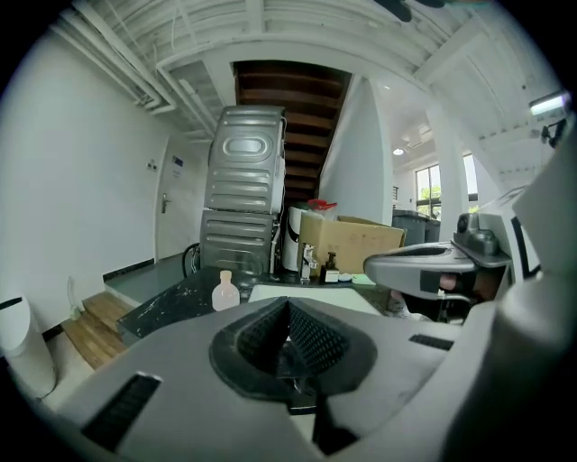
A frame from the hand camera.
The bottle @ <226, 293> has a depth from the camera of 0.33 metres.
In this image, the depth of the surface at <308, 109> is roughly 1.36 metres.
Out of the surface at <312, 309> and the surface at <324, 229>, the one further from the camera is the surface at <324, 229>.
From the viewpoint of this photo, the surface at <194, 268> is 1.39 metres away.
Of the surface at <263, 281> and the surface at <322, 198>, the more remote from the camera is the surface at <322, 198>.
The distance from the camera to the surface at <316, 290> is 0.55 metres.
